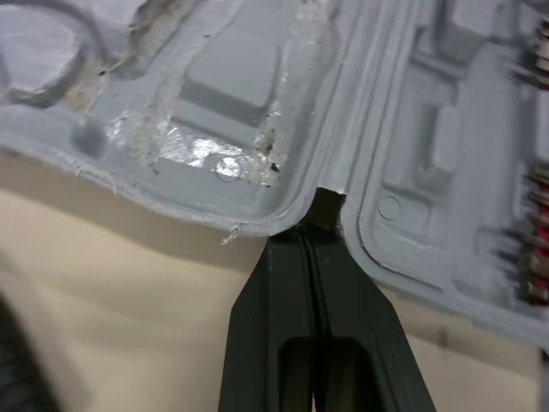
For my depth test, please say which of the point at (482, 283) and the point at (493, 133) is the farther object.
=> The point at (493, 133).
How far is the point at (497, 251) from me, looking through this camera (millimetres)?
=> About 105 mm.
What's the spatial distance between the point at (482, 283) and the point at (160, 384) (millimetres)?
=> About 94 mm.
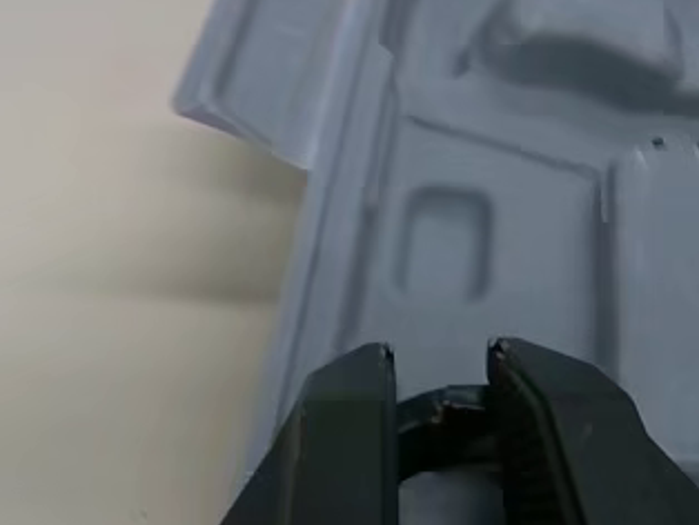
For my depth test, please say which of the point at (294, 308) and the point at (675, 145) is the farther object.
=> The point at (675, 145).
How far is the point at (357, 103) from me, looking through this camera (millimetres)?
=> About 129 mm.
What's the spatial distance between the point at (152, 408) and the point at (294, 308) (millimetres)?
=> About 24 mm.
